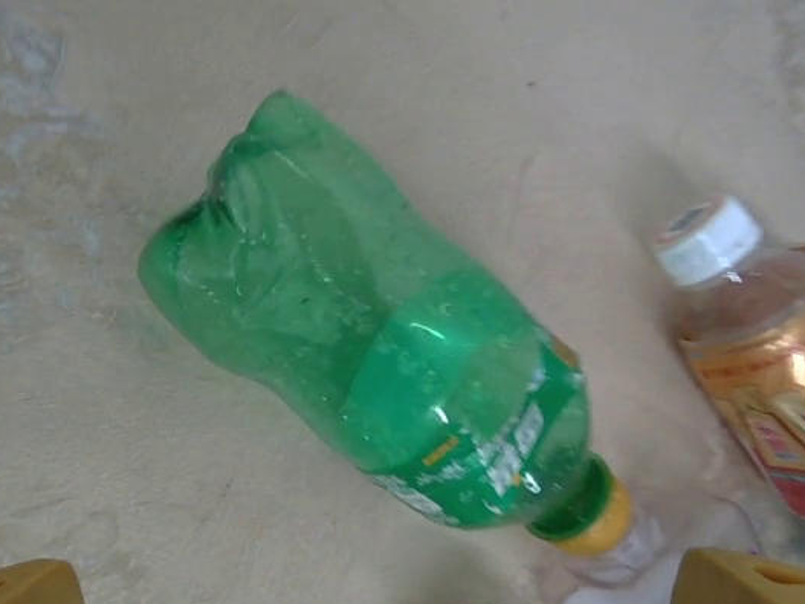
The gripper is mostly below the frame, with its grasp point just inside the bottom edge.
**Give the horizontal offset in the image from the fingertips to the amber bottle at column 778, row 360. [cm]**
13.0 cm right, approximately.

**How far vertically does the crumpled green bottle at column 373, row 383 sit from the gripper's forward line, in the gripper's own frame? [cm]**
Move 1.1 cm up.

**gripper pushed 2.2 cm where it points... still short of the crumpled green bottle at column 373, row 383?**
yep

**By how much should the gripper move forward to bring its tips level with the amber bottle at column 778, row 360? [cm]**
I'd say 10.2 cm.

